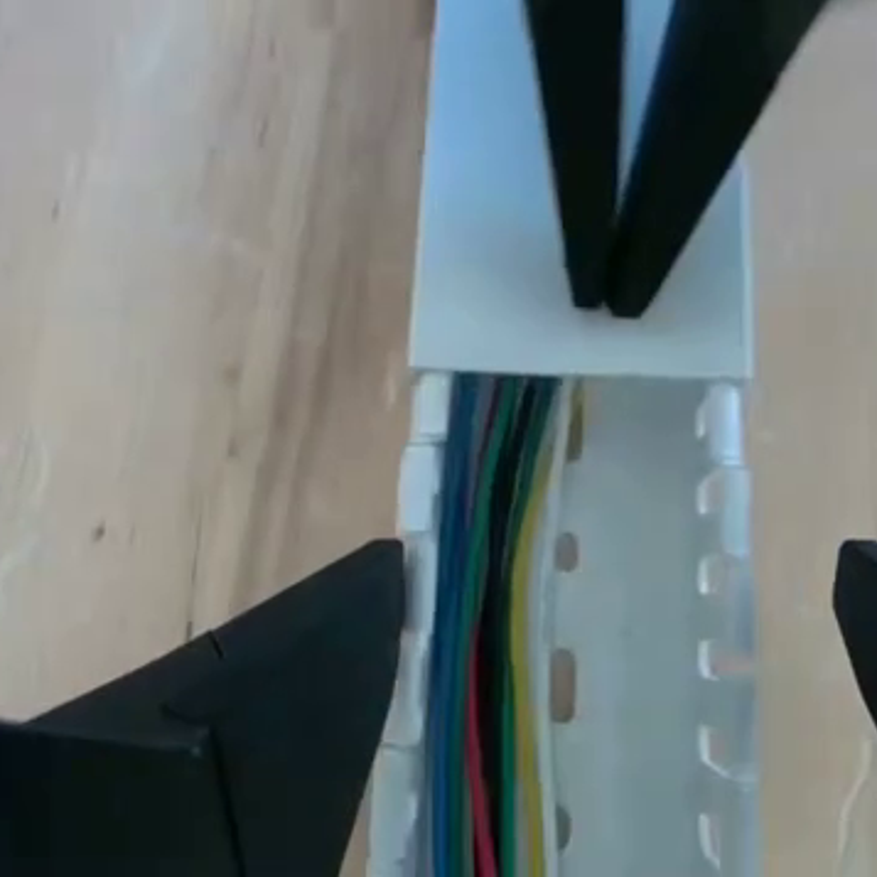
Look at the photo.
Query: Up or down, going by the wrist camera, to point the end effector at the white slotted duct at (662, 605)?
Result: Down.
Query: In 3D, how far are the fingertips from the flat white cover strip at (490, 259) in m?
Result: 0.056 m.
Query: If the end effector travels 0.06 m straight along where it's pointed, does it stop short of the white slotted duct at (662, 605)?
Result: No.
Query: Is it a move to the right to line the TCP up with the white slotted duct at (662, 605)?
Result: Yes.
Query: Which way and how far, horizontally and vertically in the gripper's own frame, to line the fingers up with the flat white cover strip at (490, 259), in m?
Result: Left 0.017 m and up 0.039 m.
